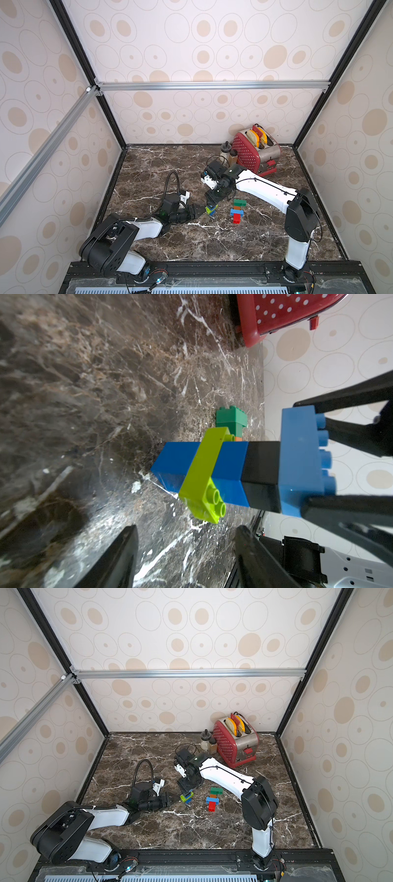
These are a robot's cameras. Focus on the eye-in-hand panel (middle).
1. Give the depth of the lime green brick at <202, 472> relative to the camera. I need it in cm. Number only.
11.5
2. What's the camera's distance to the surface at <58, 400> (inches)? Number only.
3.3
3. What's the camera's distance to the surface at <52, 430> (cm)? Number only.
8.1
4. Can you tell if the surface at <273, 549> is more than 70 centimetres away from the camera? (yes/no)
no
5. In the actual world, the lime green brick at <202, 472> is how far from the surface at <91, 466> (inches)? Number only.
2.8
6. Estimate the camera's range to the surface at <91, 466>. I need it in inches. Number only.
3.8
